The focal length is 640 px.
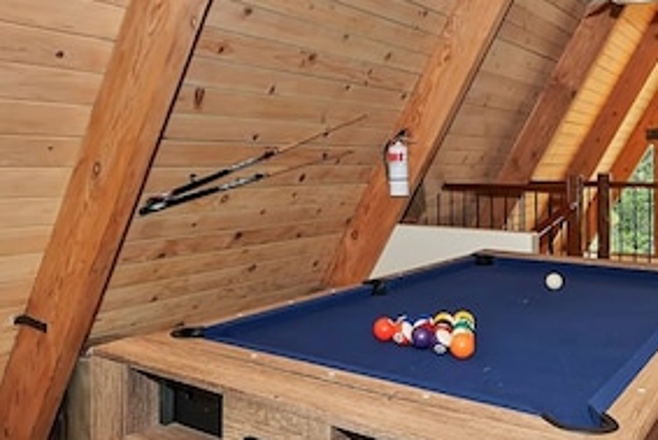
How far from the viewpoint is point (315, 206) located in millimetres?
3610

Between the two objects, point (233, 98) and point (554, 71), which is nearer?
point (233, 98)

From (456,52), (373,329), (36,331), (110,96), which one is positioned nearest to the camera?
(373,329)

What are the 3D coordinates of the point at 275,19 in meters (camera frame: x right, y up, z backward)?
(-0.21, 0.82, -2.54)

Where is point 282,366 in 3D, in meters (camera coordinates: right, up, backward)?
(-0.09, -0.30, -1.40)

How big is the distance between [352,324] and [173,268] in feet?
4.91

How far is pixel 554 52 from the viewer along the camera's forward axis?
4.79m

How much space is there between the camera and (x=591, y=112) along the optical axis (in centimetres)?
637

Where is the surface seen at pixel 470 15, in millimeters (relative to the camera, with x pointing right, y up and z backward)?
(752, 1080, -3200)

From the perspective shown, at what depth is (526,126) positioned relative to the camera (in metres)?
5.32

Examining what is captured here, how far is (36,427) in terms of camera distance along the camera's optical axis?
9.19 feet

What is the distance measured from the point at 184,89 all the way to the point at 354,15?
0.88m

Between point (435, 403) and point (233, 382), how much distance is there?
0.42m

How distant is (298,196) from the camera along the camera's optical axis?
3.44 metres

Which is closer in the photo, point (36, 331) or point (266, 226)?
point (36, 331)

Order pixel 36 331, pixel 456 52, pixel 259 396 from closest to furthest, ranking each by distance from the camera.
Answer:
1. pixel 259 396
2. pixel 36 331
3. pixel 456 52

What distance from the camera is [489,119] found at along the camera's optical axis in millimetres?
4905

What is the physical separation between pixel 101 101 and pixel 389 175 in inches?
72.2

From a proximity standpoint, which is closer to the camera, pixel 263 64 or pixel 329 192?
pixel 263 64

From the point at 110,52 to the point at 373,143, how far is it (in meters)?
1.77

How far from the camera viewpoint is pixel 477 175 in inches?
214

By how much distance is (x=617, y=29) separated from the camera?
16.9ft

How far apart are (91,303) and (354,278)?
6.20ft
